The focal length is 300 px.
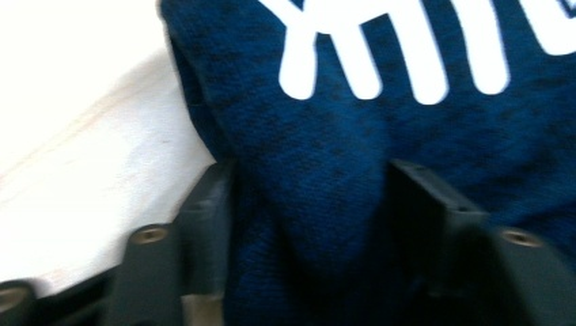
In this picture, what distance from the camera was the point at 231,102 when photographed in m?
0.080

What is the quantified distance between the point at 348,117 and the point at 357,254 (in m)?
0.041

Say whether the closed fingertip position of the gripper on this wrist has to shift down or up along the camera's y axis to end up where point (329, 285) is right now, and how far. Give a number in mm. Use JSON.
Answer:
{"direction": "down", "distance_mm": 28}

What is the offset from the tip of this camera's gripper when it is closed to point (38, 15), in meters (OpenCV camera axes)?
(-0.107, -0.065, 0.002)

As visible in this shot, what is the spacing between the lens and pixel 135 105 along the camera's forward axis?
0.373 feet

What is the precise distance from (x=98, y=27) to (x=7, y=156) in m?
0.059

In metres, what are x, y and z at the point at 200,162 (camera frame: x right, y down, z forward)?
(-0.034, 0.000, 0.113)

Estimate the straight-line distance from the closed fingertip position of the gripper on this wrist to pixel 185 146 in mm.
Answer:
51

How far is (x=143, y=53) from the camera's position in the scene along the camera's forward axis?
120 mm

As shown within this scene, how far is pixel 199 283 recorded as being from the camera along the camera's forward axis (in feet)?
0.230

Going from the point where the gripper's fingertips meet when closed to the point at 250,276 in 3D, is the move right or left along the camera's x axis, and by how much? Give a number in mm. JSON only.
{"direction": "left", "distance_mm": 20}

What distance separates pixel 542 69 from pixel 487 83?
24mm

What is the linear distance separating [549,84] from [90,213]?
16.9 centimetres

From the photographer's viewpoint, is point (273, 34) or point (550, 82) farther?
point (550, 82)

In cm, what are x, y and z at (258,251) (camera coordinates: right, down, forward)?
(-0.8, 2.5, 8.4)

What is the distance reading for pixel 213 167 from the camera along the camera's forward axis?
0.290 ft

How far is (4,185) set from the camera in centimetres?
9.7

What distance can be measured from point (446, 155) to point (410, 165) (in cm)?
1.7

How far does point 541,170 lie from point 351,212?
73 mm

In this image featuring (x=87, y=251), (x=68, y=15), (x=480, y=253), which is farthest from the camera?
(x=68, y=15)

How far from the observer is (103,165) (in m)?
0.106

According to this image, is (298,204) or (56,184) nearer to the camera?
(298,204)

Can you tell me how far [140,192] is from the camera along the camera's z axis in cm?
10.6

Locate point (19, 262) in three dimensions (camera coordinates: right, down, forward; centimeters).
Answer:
(-8.5, 3.2, 9.3)

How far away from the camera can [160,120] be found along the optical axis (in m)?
0.114

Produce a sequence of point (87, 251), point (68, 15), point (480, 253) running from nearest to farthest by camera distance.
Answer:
point (480, 253) → point (87, 251) → point (68, 15)
